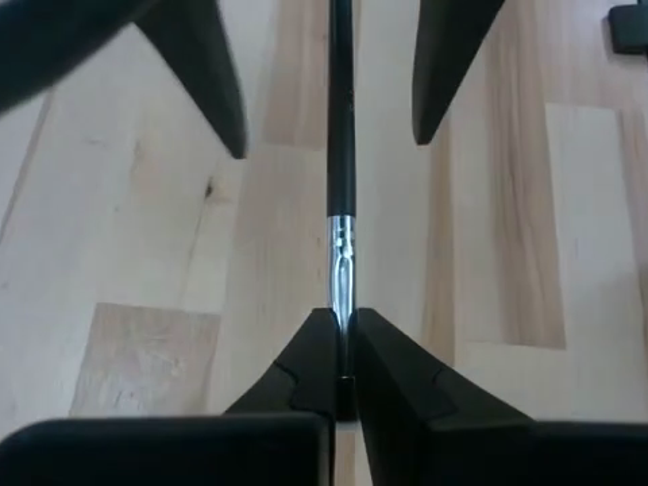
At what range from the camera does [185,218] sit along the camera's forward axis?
171 mm

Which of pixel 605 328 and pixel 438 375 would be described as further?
pixel 605 328

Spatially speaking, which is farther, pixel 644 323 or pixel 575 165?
pixel 575 165

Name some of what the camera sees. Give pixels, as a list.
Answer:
- brush (340, 161)

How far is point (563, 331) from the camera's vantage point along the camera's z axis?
0.17m

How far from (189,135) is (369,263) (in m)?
0.09

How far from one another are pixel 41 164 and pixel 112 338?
0.08m

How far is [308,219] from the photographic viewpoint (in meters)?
0.17

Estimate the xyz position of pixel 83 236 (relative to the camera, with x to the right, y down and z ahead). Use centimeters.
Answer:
(-9.3, -0.2, 16.6)

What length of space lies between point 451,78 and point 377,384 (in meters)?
0.08

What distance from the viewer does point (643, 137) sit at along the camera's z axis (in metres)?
0.20

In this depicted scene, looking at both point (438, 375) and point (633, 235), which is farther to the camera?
point (633, 235)

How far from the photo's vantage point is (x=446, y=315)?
6.55 inches

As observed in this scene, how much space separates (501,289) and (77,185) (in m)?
0.17

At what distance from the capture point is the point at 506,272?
0.17 m

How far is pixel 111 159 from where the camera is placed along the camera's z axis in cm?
17.7

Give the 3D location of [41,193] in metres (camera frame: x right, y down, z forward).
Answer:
(-0.113, -0.020, 0.170)

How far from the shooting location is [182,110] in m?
0.19
